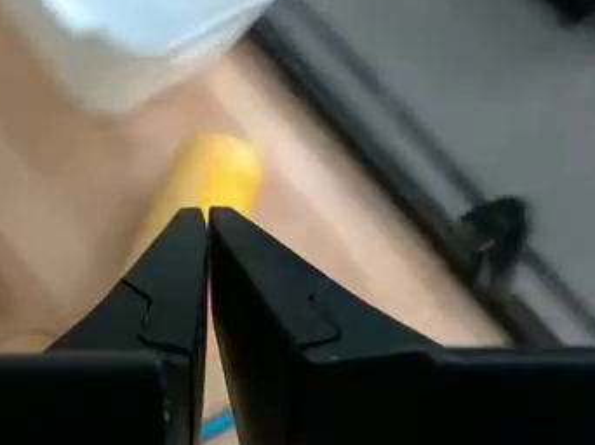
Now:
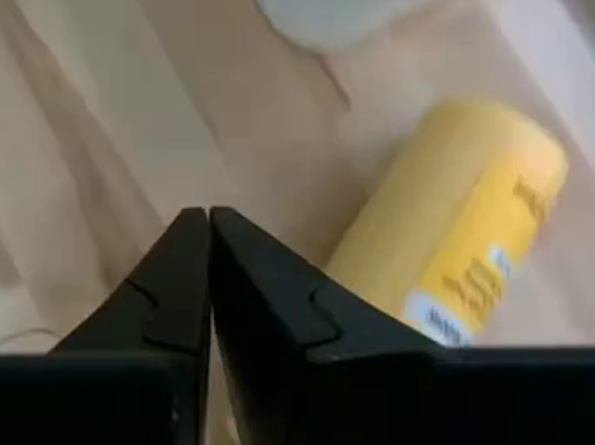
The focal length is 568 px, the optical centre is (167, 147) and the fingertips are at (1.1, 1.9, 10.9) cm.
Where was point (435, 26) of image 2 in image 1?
[177, 98]
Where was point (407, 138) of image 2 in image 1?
[170, 169]
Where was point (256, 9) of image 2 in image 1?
[61, 95]
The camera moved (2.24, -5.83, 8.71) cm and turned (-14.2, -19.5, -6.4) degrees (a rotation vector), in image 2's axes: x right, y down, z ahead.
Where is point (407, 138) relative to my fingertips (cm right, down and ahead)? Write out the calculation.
Match in image 1: (170, 169)
Lens distortion: small
With the camera's turn undone = (170, 169) rotated by (14.2, 19.5, 6.4) degrees = (380, 34)
Disparity in y = 34 - 138 = -104 px
Pixels from centre = 34 - 147 = -113 px
Depth = (focal length · move down - pixels from centre · move ahead) / disparity = (568 · (-5.83) - (-113) · 8.71) / (-104) = (-3311.44 - (-984.23)) / (-104) = -2327.21 / (-104) = 22.4 cm
Right of the camera = (x - centre x) · depth / focal length = (407 - 167) · 22.4 / 568 = 9.5 cm
Down from the camera = (y - centre y) · depth / focal length = (138 - 147) · 22.4 / 568 = -0.4 cm
Offset = (right, down, depth) - fingertips = (9.5, -0.4, 22.4) - (1.1, 1.9, 10.9) = (8.4, -2.3, 11.5) cm
Between the fingers? no
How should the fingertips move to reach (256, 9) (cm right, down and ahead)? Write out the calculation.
Match in image 1: (61, 95)
Lens distortion: small
With the camera's turn undone = (61, 95) rotated by (14.2, 19.5, 6.4) degrees = (272, -55)
Disparity in y = -55 - 9 = -64 px
Pixels from centre = -55 - 147 = -202 px
Depth = (focal length · move down - pixels from centre · move ahead) / disparity = (568 · (-5.83) - (-202) · 8.71) / (-64) = (-3311.44 - (-1759.42)) / (-64) = -1552.02 / (-64) = 24.3 cm
Right of the camera = (x - centre x) · depth / focal length = (256 - 167) · 24.3 / 568 = 3.8 cm
Down from the camera = (y - centre y) · depth / focal length = (9 - 147) · 24.3 / 568 = -5.9 cm
Offset = (right, down, depth) - fingertips = (3.8, -5.9, 24.3) - (1.1, 1.9, 10.9) = (2.7, -7.8, 13.4) cm
Between the fingers? no
